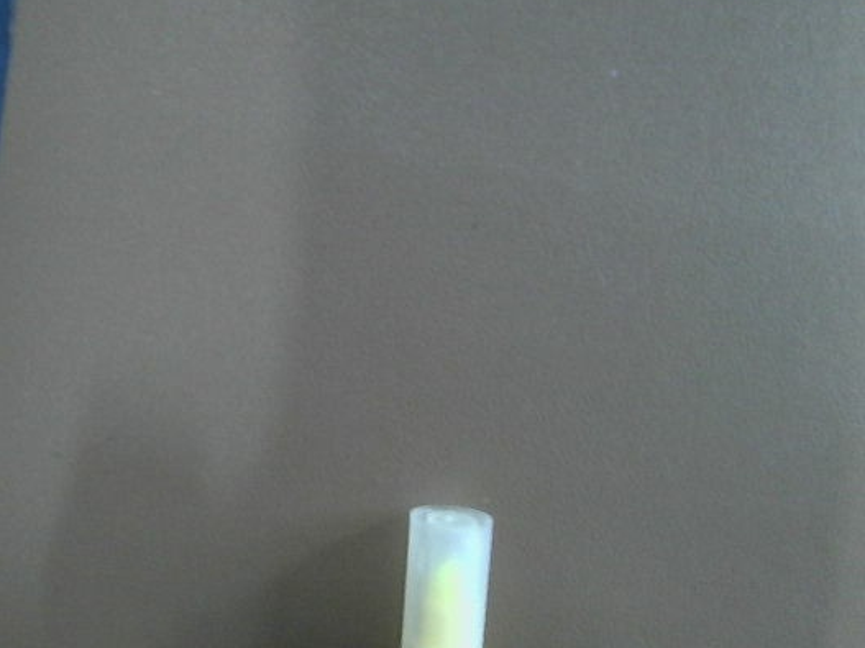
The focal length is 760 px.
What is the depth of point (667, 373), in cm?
14.9
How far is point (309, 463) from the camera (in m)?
0.151
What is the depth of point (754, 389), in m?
0.150
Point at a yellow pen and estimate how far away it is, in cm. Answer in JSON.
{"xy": [450, 537], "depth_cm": 14.3}
